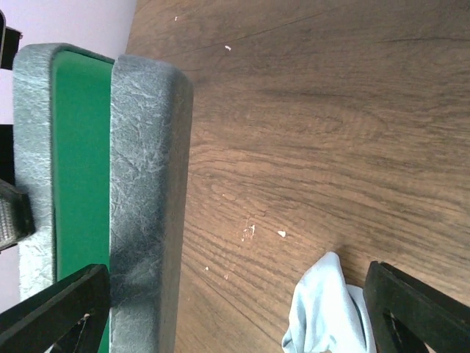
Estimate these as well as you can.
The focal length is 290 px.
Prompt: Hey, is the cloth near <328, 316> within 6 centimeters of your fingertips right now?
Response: no

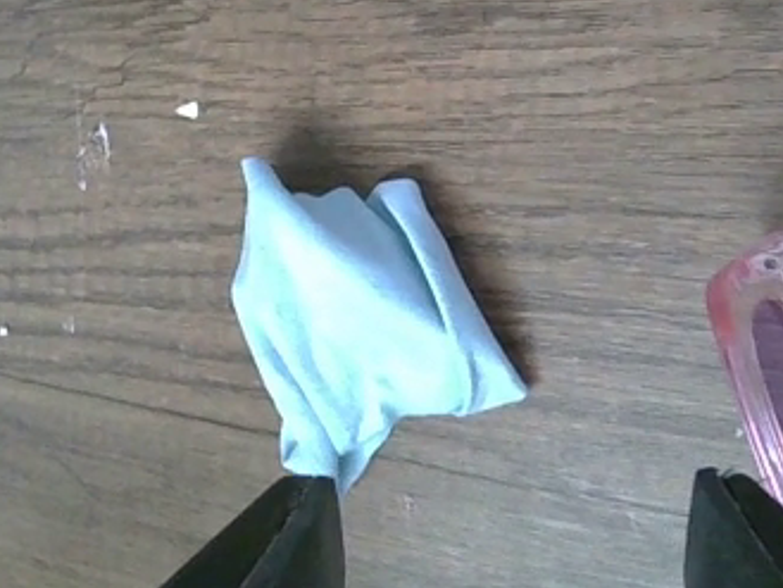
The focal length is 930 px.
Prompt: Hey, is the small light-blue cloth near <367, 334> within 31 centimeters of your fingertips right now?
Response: yes

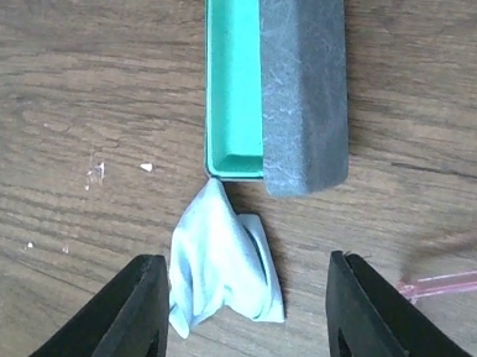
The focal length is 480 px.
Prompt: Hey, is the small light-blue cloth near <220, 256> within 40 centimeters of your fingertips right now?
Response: yes

